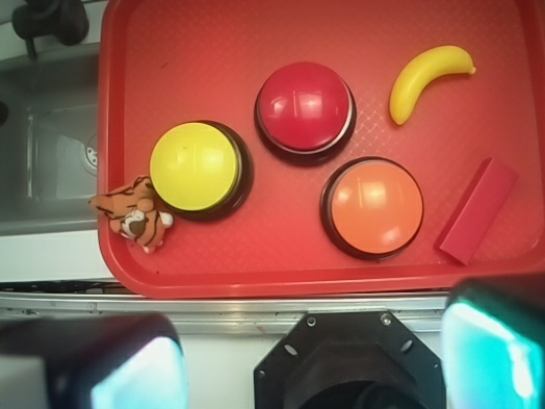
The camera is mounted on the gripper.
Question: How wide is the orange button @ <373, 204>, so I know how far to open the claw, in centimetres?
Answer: 8.3 centimetres

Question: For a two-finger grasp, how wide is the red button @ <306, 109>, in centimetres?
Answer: 8.2 centimetres

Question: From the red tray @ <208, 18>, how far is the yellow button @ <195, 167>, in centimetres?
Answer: 15.0 centimetres

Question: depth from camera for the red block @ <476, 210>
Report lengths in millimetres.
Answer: 293 millimetres

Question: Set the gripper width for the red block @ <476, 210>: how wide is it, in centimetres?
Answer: 2.9 centimetres

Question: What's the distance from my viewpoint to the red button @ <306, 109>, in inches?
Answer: 11.0 inches

